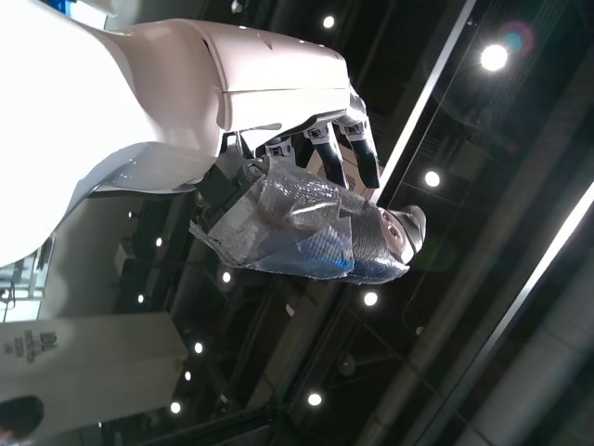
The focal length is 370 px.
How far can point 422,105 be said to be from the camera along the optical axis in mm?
654
